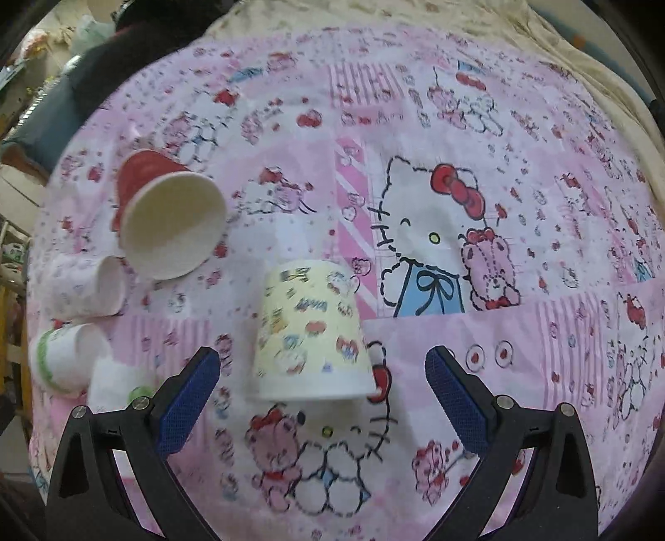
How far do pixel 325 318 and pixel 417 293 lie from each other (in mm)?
79

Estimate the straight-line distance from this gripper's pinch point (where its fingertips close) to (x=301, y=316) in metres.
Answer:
0.025

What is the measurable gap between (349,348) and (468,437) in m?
0.065

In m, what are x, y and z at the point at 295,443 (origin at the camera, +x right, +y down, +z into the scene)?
(-0.018, 0.111, 0.143)

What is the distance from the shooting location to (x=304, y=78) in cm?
25.4

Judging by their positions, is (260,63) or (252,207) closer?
(252,207)

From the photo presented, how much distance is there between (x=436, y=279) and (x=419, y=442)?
11.2 cm

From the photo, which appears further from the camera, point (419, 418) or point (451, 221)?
point (451, 221)

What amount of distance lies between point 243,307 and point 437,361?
5.23 inches

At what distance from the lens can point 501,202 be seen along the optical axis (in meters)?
0.170

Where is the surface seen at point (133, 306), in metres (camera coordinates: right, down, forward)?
(-0.171, 0.027, 0.186)

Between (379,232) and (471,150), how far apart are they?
0.131m

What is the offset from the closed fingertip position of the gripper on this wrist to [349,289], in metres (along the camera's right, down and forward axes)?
(0.014, -0.030, 0.009)

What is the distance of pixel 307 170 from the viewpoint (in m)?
0.210

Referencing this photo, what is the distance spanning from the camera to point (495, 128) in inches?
7.74

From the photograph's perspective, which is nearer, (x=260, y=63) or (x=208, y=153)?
(x=208, y=153)

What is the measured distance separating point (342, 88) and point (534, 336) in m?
0.311

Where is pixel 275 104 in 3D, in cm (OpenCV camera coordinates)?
(-5.3, -19.8, 24.3)

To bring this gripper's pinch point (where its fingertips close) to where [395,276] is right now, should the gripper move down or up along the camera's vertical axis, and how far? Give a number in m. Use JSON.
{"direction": "up", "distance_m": 0.037}

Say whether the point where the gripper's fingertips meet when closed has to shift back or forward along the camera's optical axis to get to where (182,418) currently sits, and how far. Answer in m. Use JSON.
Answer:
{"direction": "back", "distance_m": 0.057}

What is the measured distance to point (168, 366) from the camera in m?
0.167

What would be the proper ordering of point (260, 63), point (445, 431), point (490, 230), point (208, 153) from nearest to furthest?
point (445, 431), point (490, 230), point (208, 153), point (260, 63)

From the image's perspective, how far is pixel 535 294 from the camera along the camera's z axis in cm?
14.3

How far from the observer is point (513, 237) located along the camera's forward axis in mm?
160

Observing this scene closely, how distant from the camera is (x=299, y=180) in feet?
0.680

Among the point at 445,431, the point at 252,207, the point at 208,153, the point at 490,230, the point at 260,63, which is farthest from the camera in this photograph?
the point at 260,63

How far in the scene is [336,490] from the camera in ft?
0.421
